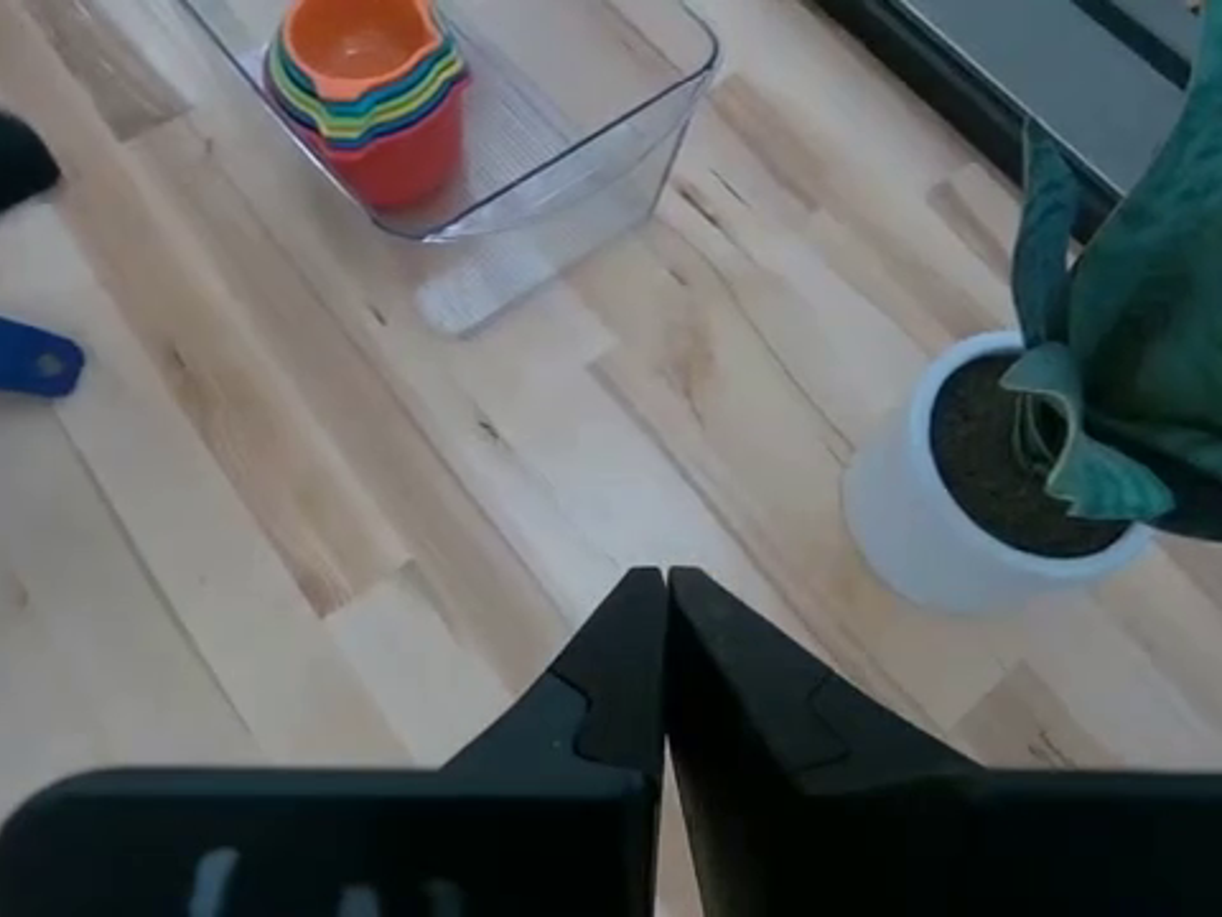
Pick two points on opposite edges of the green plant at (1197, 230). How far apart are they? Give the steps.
True size ≈ 11.8 cm
Edge pixels: (1197, 59), (1197, 536)
Apparent size = 536 - 59 = 477 px
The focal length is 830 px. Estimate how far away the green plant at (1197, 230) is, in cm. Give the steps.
Distance = focal length * true size / apparent size = 830 * 11.8 / 477 = 20.5 cm
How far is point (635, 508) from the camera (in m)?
0.358
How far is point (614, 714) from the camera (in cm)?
6.6
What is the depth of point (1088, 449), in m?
0.167
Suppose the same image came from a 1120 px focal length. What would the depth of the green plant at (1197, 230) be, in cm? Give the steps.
Distance = focal length * true size / apparent size = 1120 * 11.8 / 477 = 27.7 cm
